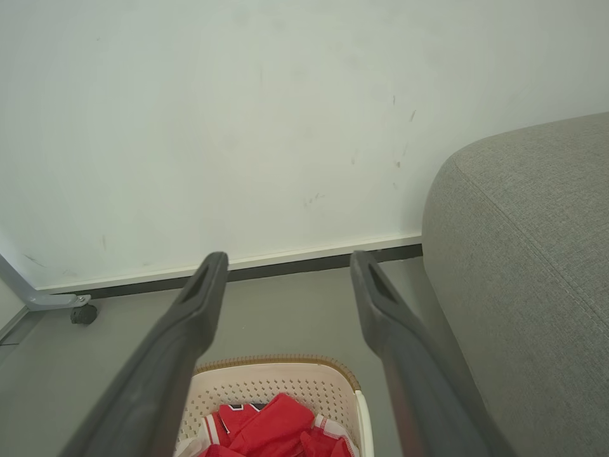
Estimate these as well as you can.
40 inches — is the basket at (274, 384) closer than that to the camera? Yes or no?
yes
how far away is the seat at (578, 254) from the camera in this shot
10.1 inches
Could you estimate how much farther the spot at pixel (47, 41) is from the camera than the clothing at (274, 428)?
4.8 inches
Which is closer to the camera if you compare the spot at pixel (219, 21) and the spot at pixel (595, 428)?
the spot at pixel (595, 428)
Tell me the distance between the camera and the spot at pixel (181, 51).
22.2 inches
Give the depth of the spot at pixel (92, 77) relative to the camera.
23.3 inches
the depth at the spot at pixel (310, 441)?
16.8 inches
